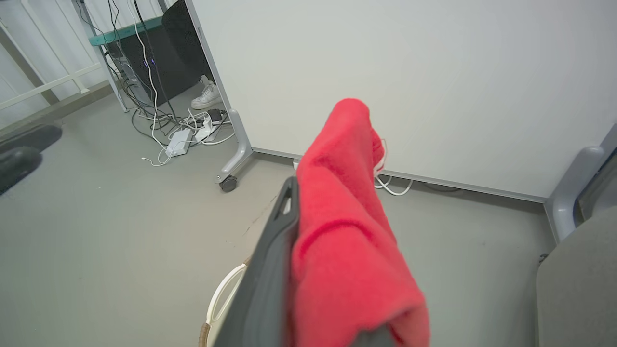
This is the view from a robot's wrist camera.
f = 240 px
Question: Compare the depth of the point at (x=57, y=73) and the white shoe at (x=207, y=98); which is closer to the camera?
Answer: the white shoe at (x=207, y=98)

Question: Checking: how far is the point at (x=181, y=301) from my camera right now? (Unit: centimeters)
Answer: ~59.0 cm

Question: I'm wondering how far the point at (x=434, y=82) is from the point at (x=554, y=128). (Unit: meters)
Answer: ~0.260 m

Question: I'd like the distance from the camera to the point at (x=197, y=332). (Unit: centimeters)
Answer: ~52.7 cm

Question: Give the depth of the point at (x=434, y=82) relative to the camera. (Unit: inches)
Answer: ~19.8 in

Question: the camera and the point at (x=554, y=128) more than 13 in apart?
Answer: yes

